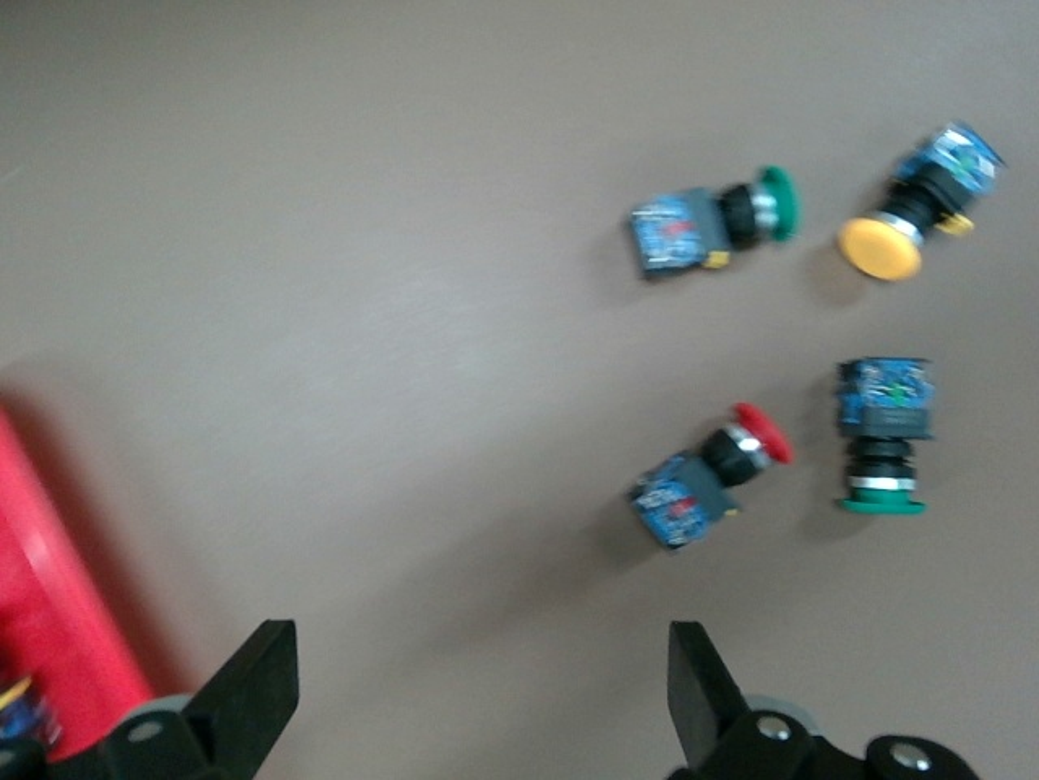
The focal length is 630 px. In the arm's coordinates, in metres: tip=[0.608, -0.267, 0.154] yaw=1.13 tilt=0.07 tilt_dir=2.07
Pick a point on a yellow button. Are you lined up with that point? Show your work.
Yellow button: pixel (913, 203)
Spot straight below the gripper: (491, 509)
Gap right in the picture ≈ 0.211 m
Gap up in the picture ≈ 0.149 m
Picture right, in the arm's axes = (cos(yaw), sin(yaw)) = (cos(1.13), sin(1.13)) = (0.427, 0.904)
Picture up, in the arm's axes = (-sin(yaw), cos(yaw)) = (-0.904, 0.427)
Move = gap right × picture right + gap up × picture up = 0.211 × (0.427, 0.904) + 0.149 × (-0.904, 0.427) = (-0.045, 0.254) m
New position = tip + move = (0.608, -0.267) + (-0.045, 0.254) = (0.563, -0.013) m
Length of the move = √((-0.045)² + 0.254²) = 0.258 m
Lined up (within 0.02 m)? 0.258 ≥ 0.02, so no
